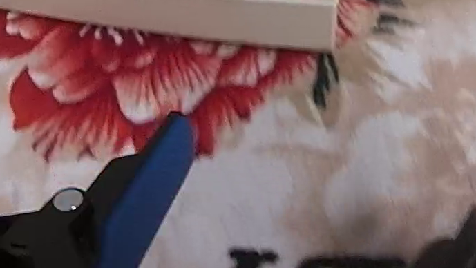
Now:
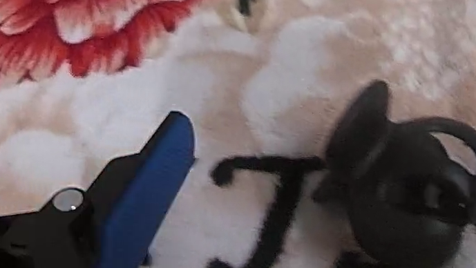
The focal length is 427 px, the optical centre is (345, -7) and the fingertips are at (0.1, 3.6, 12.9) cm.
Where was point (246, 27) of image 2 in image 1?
[322, 121]
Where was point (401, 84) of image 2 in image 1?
[474, 186]
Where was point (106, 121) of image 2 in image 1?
[179, 213]
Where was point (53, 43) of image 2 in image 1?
[114, 117]
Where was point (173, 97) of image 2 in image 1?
[251, 192]
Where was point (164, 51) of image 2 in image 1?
[238, 141]
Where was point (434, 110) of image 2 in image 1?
out of view
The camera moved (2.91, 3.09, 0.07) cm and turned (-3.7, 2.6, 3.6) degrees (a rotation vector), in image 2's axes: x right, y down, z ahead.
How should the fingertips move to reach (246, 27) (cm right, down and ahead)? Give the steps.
In image 1: (322, 121)
Lens distortion: small
Without the rotation = (322, 121) rotated by (3.7, -2.6, -3.6) degrees = (310, 94)
Shift in y = 94 − 27 = 67 px
Pixels from centre = 94 − (-7) = 101 px
Depth = (focal length × move down − pixels from centre × move ahead) ÷ shift = (427 × 3.09 − 101 × 0.07) ÷ 67 = (1319.43 − 7.07) ÷ 67 = 1312.36 ÷ 67 = 19.6 cm
Right of the camera = (x − centre x) × depth ÷ focal length = (246 − 345) × 19.6 ÷ 427 = -4.5 cm
Down from the camera = (y − centre y) × depth ÷ focal length = (27 − (-7)) × 19.6 ÷ 427 = 1.6 cm
From the fingertips = (right, down, depth) − fingertips = (-4.5, 1.6, 19.6) − (0.1, 3.6, 12.9) = (-4.6, -2.0, 6.7) cm
Would closing now pinch that exact spot? no
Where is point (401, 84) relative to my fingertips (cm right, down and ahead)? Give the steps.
In image 1: (474, 186)
Lens distortion: too large to triangulate
Estimated depth ≈ 16.5 cm
Right of the camera = (x − centre x) × depth ÷ focal length = (401 − 345) × 16.5 ÷ 427 = 2.2 cm
Down from the camera = (y − centre y) × depth ÷ focal length = (84 − (-7)) × 16.5 ÷ 427 = 3.5 cm
From the fingertips = (right, down, depth) − fingertips = (2.2, 3.5, 16.5) − (0.1, 3.6, 12.9) = (2.1, -0.1, 3.6) cm
Would closing now pinch that exact spot? no
